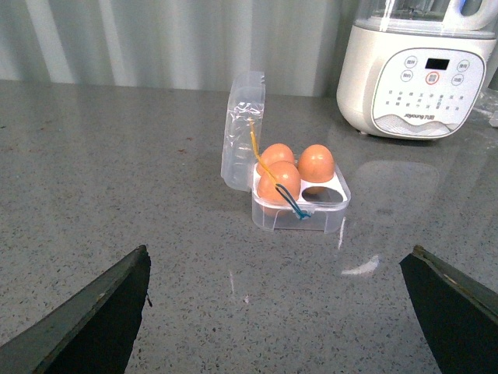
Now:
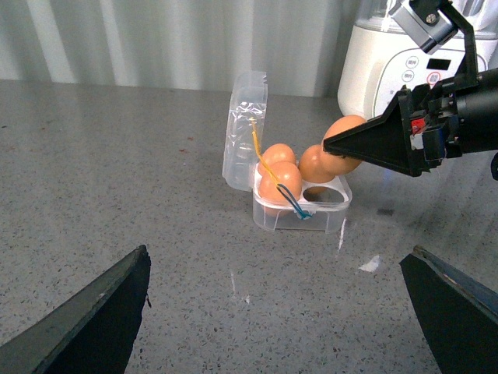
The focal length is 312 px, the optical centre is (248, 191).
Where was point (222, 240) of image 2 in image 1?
[221, 240]
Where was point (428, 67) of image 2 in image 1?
[427, 67]
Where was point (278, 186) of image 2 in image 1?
[277, 186]
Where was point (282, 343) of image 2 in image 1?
[280, 342]
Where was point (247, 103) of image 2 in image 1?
[244, 103]
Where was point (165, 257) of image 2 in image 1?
[164, 257]
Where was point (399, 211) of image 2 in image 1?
[398, 211]
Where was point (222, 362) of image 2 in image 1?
[220, 362]
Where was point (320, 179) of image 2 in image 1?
[318, 179]
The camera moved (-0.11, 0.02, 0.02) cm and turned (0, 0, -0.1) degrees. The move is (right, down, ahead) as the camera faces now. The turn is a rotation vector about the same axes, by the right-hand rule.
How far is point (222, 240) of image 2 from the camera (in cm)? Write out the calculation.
Match in image 1: (221, 240)
Lens distortion: small
With the camera's turn undone = (221, 240) rotated by (0, 0, 0.1) degrees = (221, 240)
Disparity in x = 221 − 222 = -1 px, too small to triangulate
Depth ≈ 30.0 cm
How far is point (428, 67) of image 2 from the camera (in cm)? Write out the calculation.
Match in image 1: (427, 67)
Lens distortion: small
With the camera's turn undone = (427, 67) rotated by (0, 0, 0.1) degrees = (427, 67)
Disparity in x = 427 − 428 = -1 px, too small to triangulate
Depth ≈ 44.2 cm
